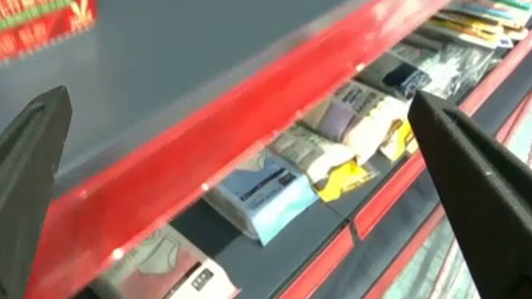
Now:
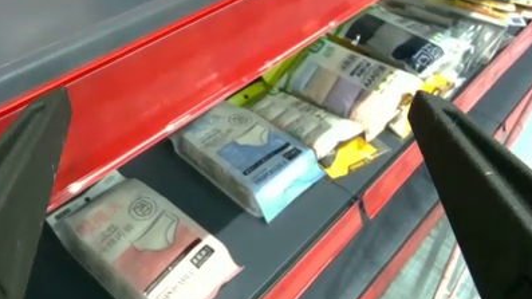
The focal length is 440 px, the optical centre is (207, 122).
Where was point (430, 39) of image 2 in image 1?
[419, 66]
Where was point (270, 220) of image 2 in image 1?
[265, 243]
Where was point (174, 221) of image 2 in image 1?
[176, 246]
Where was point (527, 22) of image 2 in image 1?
[514, 43]
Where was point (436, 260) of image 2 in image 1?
[428, 271]
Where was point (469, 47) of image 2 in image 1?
[456, 73]
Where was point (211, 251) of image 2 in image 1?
[210, 274]
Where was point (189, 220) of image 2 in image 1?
[190, 244]
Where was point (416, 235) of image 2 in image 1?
[409, 247]
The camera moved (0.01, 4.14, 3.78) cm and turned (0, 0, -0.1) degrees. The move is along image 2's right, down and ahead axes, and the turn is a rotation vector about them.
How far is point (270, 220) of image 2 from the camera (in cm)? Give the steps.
Match in image 1: (265, 243)
Lens distortion: small
With the camera's turn undone = (265, 243) rotated by (0, 0, 0.1) degrees = (265, 243)
Disparity in y = 243 − 220 = 23 px
Pixels from centre = 243 − 122 = 121 px
Depth = (focal length × move down − pixels from centre × move ahead) ÷ disparity = (440 × 4.14 − 121 × 3.78) ÷ 23 = (1821.6 − 457.38) ÷ 23 = 1364.22 ÷ 23 = 59.3 cm
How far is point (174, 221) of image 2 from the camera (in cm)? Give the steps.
Match in image 1: (176, 246)
Lens distortion: small
With the camera's turn undone = (176, 246) rotated by (0, 0, 0.1) degrees = (176, 246)
Disparity in y = 246 − 221 = 25 px
Pixels from centre = 246 − 122 = 124 px
Depth = (focal length × move down − pixels from centre × move ahead) ÷ disparity = (440 × 4.14 − 124 × 3.78) ÷ 25 = (1821.6 − 468.72) ÷ 25 = 1352.88 ÷ 25 = 54.1 cm
